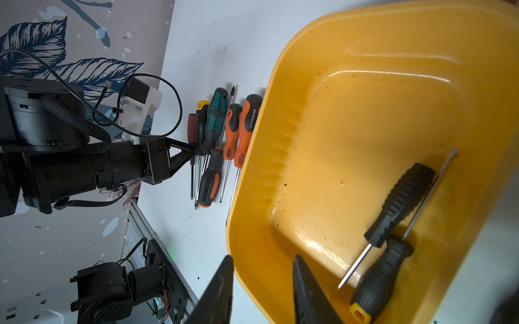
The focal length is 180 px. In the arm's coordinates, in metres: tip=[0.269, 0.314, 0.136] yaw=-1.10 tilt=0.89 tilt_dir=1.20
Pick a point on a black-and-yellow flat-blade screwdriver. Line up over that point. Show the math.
Black-and-yellow flat-blade screwdriver: pixel (373, 292)
Spot straight below the gripper: (335, 229)
Error right in the picture ≈ 0.034 m
Error up in the picture ≈ -0.039 m
Picture right, in the arm's axes = (cos(yaw), sin(yaw)) = (cos(-1.10), sin(-1.10)) = (0.454, -0.891)
Picture up, in the arm's axes = (-sin(yaw), cos(yaw)) = (0.891, 0.454)
Move = error right × picture right + error up × picture up = 0.034 × (0.454, -0.891) + (-0.039) × (0.891, 0.454) = (-0.019, -0.048) m
Goal = tip + move = (0.269, 0.314) + (-0.019, -0.048) = (0.250, 0.266) m
Distance to move = √((-0.019)² + (-0.048)²) = 0.052 m
Lined up before the move (within 0.02 m)? 0.052 ≥ 0.02, so no
